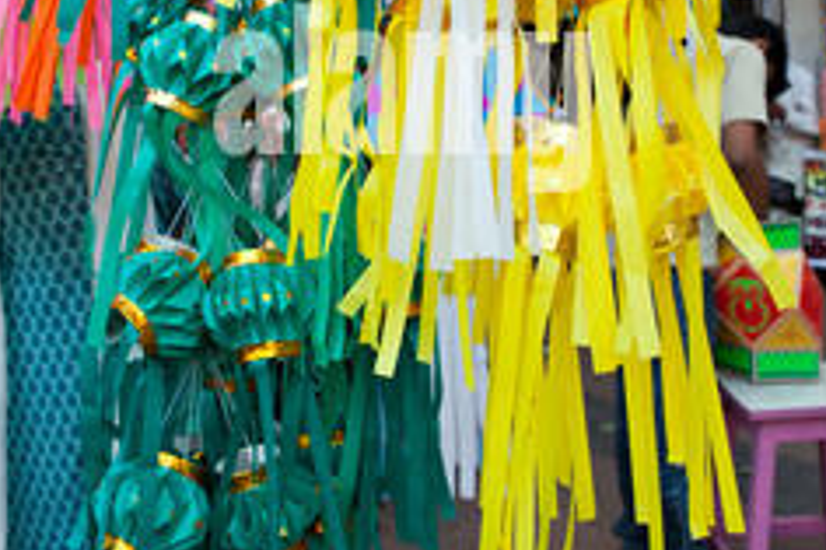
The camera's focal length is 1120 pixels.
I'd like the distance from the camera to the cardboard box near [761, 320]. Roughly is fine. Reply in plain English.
1.9 meters from the camera.
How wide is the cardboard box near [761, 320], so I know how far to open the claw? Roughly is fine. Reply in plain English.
About 0.2 meters.
